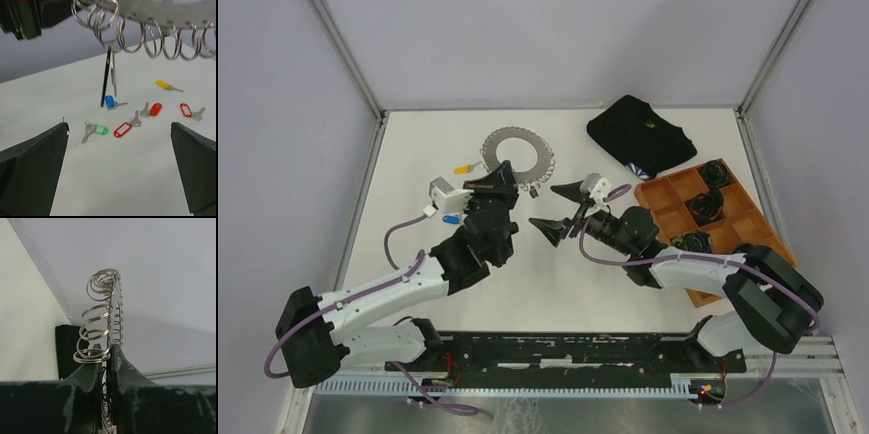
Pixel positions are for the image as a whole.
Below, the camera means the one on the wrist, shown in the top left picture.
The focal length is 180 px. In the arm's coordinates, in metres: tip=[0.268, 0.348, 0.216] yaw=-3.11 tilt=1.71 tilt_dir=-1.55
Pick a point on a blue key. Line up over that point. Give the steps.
Blue key: at (109, 102)
Where the gripper would land: (124, 210)
Gap right in the image ≈ -0.036 m
Gap up in the image ≈ 0.256 m
Image right, in the arm's axes = (cos(yaw), sin(yaw)) = (cos(-3.11), sin(-3.11)) = (-1.000, -0.032)
Image up, in the arm's axes = (-sin(yaw), cos(yaw)) = (0.032, -1.000)
Move = gap right · image right + gap up · image up = -0.036 · (-1.000, -0.032) + 0.256 · (0.032, -1.000) = (0.044, -0.255) m
Goal = tip + move = (0.268, 0.348) + (0.044, -0.255) = (0.312, 0.093) m
Length of the move = √(0.044² + (-0.255)²) = 0.259 m
Already lined up (within 0.02 m)? 0.259 ≥ 0.02, so no
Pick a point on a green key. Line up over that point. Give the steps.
Green key: at (97, 129)
Where the gripper would land: (124, 210)
Gap right in the image ≈ -0.058 m
Gap up in the image ≈ 0.169 m
Image right, in the arm's axes = (cos(yaw), sin(yaw)) = (cos(-3.11), sin(-3.11)) = (-1.000, -0.032)
Image up, in the arm's axes = (-sin(yaw), cos(yaw)) = (0.032, -1.000)
Move = gap right · image right + gap up · image up = -0.058 · (-1.000, -0.032) + 0.169 · (0.032, -1.000) = (0.063, -0.167) m
Goal = tip + move = (0.268, 0.348) + (0.063, -0.167) = (0.331, 0.181) m
Length of the move = √(0.063² + (-0.167)²) = 0.178 m
Already lined up (within 0.02 m)? 0.178 ≥ 0.02, so no
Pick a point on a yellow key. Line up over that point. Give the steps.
Yellow key: at (161, 84)
Where the gripper would land: (124, 210)
Gap right in the image ≈ 0.114 m
Gap up in the image ≈ 0.330 m
Image right, in the arm's axes = (cos(yaw), sin(yaw)) = (cos(-3.11), sin(-3.11)) = (-1.000, -0.032)
Image up, in the arm's axes = (-sin(yaw), cos(yaw)) = (0.032, -1.000)
Move = gap right · image right + gap up · image up = 0.114 · (-1.000, -0.032) + 0.330 · (0.032, -1.000) = (-0.103, -0.334) m
Goal = tip + move = (0.268, 0.348) + (-0.103, -0.334) = (0.165, 0.014) m
Length of the move = √((-0.103)² + (-0.334)²) = 0.350 m
Already lined up (within 0.02 m)? 0.350 ≥ 0.02, so no
